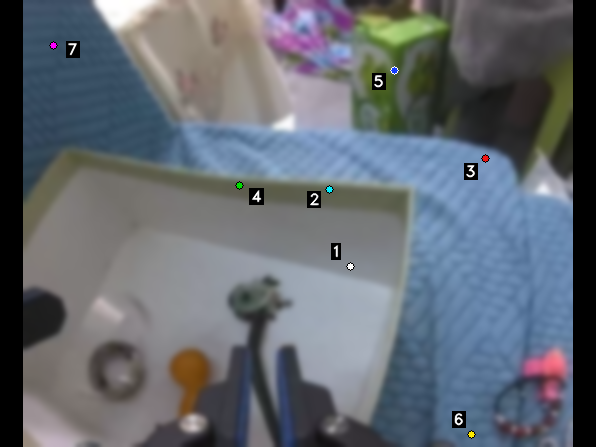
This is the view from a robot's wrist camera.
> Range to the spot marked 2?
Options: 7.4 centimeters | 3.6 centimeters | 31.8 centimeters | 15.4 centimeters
15.4 centimeters
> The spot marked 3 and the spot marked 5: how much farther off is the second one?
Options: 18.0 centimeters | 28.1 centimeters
28.1 centimeters
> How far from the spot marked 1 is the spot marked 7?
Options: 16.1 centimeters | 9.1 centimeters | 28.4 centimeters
28.4 centimeters
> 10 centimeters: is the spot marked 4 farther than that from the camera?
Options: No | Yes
Yes
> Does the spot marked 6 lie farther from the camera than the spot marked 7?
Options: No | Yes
No
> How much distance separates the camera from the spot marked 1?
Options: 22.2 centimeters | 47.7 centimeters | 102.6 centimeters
22.2 centimeters
